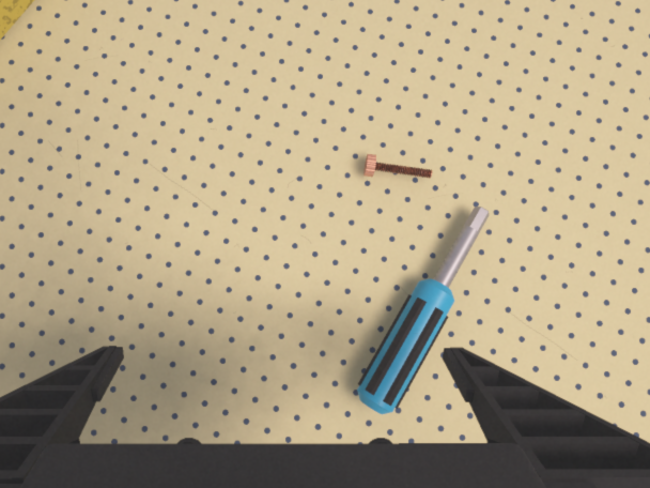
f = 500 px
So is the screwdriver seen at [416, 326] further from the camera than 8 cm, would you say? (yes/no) Yes
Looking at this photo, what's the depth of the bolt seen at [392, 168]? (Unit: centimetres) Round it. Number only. 22
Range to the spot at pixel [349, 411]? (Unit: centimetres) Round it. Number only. 21
